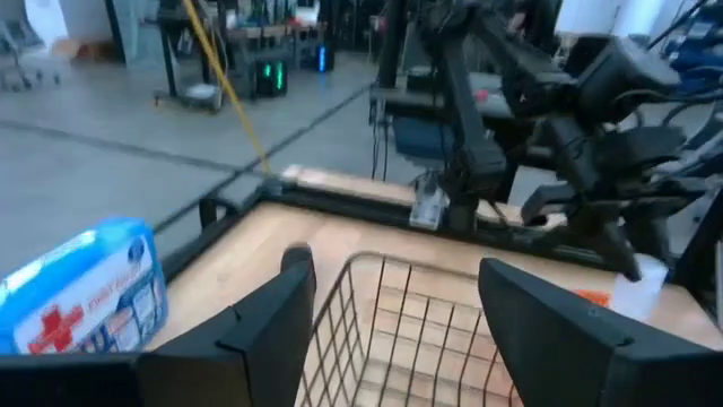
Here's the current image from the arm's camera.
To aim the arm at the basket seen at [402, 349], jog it 3.3 cm to the right and 24.1 cm down.
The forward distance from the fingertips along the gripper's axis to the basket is 24.1 cm.
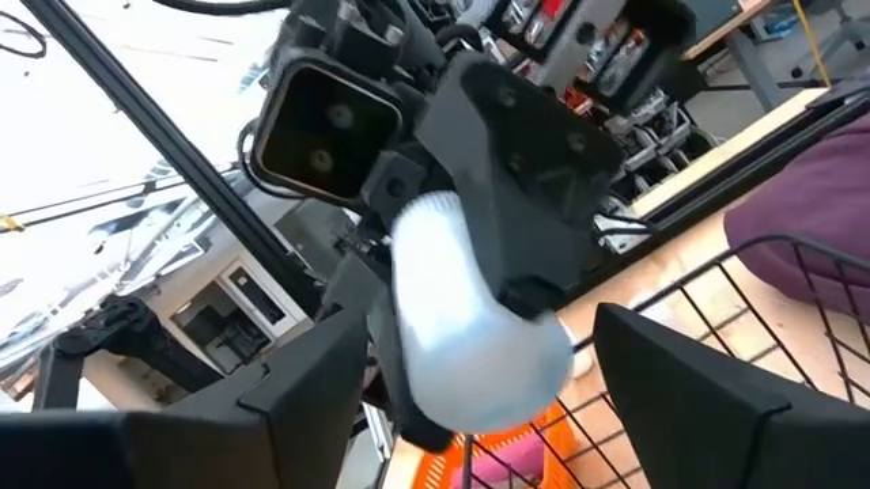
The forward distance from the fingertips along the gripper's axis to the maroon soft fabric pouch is 22.3 cm.
